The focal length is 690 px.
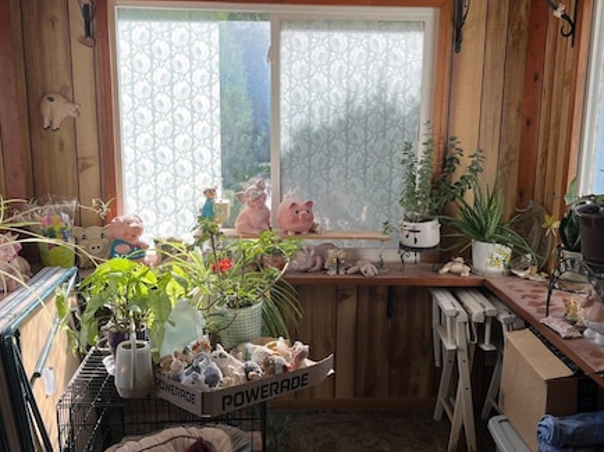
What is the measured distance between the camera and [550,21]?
116 inches

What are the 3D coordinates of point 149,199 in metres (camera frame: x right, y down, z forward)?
(-0.69, -0.12, 3.11)

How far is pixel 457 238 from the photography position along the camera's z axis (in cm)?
325

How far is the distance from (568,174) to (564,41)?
554mm

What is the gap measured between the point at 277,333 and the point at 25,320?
1078mm

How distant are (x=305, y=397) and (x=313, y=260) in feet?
2.41

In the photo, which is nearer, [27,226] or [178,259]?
[178,259]

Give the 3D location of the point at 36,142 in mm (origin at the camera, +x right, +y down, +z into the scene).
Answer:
(-1163, -365, 3039)

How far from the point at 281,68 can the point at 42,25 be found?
1.03m

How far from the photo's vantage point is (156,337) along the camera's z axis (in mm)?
1991

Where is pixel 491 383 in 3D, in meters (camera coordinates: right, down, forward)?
(0.84, 0.69, 3.00)

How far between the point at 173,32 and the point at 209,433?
5.53 ft

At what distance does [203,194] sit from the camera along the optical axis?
3.03 metres

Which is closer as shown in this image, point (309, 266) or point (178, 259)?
point (178, 259)

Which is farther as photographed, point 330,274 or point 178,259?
point 330,274

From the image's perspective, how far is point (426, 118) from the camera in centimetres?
315

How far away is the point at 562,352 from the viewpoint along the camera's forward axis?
2.28 meters

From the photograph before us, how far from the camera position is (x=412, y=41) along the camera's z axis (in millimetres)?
3089

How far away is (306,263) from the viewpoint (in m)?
3.04

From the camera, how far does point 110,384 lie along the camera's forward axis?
2035mm

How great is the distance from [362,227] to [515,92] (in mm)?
922
